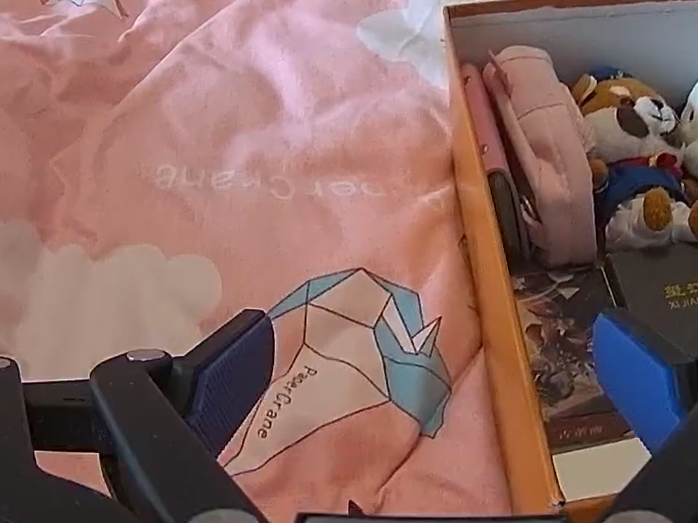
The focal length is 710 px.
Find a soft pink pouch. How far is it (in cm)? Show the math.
Pixel: (537, 109)
Edge pixels: (518, 165), (584, 145)
Span in the image = sqrt((584 - 518)^2 + (165 - 145)^2) = 69 px
Real span ≈ 3.4 cm
Distance from the camera = focal length * real span / span in the image = 710 * 3.4 / 69 = 35.0 cm
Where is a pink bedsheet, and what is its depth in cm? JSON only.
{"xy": [148, 96], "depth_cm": 45.3}
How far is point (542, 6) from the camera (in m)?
0.403
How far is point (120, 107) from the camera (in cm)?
44.1
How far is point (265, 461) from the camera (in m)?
0.285
